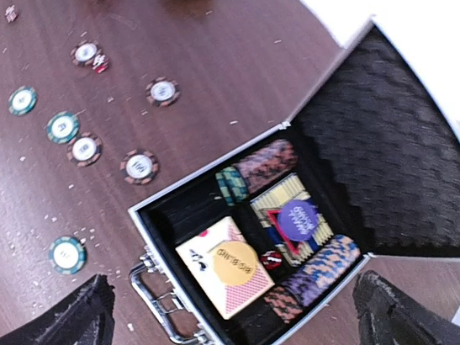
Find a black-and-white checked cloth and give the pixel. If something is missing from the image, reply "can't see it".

can't see it

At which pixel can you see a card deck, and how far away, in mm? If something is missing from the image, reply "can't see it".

(235, 299), 261 mm

